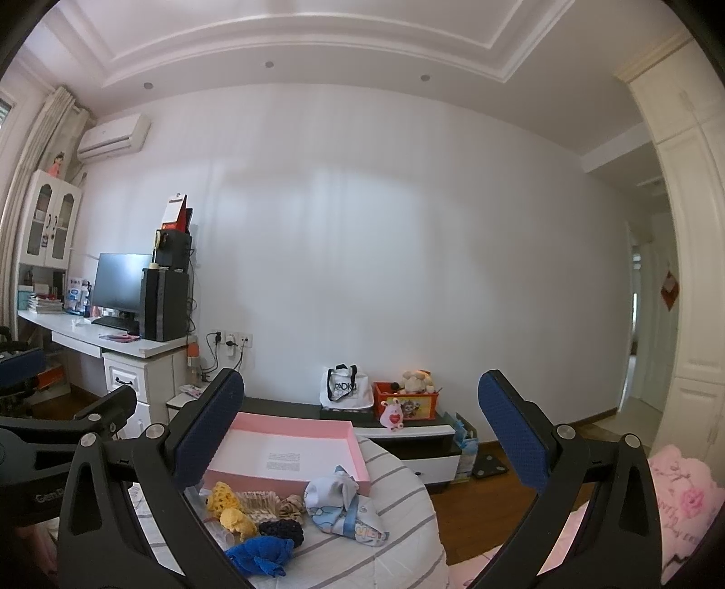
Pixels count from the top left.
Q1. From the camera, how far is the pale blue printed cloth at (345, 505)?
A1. 0.28 m.

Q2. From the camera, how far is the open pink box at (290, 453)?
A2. 0.48 m.

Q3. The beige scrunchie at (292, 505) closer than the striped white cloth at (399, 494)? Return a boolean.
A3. True

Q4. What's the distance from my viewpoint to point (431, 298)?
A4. 1.60 m.

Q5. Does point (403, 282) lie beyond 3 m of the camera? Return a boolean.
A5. False

